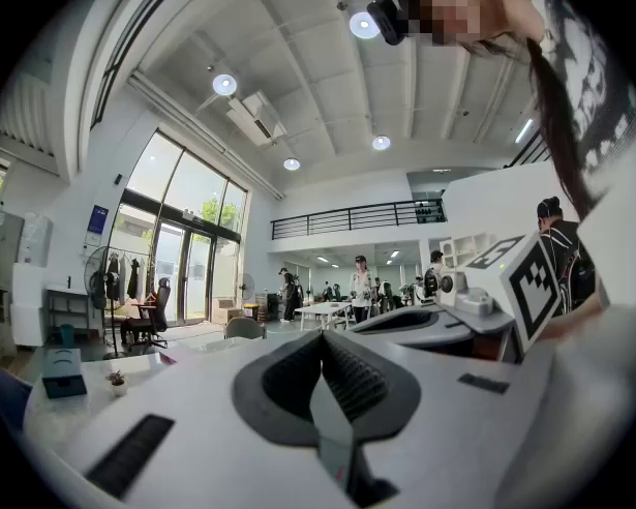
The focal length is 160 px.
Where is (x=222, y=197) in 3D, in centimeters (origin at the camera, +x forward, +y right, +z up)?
(418.5, -291.0, 175.8)

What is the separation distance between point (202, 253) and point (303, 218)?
3.509m

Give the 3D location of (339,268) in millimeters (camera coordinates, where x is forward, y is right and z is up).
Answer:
(6842, 964, -621)

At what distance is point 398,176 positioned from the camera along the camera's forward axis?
15.398ft

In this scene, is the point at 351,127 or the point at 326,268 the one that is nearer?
the point at 351,127

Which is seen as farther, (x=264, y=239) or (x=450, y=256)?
(x=264, y=239)

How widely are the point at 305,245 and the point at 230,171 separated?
3.402 meters

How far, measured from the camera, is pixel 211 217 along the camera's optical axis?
3836mm

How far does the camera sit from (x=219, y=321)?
338.2 cm

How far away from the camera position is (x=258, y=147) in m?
4.674

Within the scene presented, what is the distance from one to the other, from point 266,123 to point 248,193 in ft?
8.432

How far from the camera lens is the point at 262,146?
462.2 cm

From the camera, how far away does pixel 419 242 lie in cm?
415.2

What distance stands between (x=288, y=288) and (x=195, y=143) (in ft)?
15.843

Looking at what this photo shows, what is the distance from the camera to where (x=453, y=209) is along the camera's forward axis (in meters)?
3.510

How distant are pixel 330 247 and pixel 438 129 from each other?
5727 millimetres

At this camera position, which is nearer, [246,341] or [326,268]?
[246,341]

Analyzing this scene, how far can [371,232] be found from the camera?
15.240 ft

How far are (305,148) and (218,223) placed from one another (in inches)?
154.50

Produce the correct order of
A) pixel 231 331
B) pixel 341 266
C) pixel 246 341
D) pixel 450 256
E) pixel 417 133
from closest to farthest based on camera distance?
pixel 246 341, pixel 231 331, pixel 450 256, pixel 417 133, pixel 341 266

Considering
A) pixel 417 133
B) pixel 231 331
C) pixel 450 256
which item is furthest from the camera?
pixel 417 133

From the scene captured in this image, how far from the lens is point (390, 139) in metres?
4.481

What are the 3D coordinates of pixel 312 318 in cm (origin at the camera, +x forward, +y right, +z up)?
(493.1, -17.3, -210.9)
